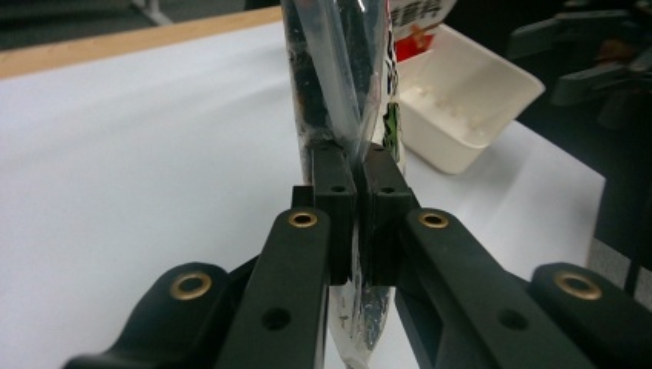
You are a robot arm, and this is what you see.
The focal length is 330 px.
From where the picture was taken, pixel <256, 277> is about 61mm away.
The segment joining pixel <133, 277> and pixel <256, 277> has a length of 196mm.
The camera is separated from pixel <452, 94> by 448mm.
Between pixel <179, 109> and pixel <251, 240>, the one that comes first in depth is pixel <251, 240>.
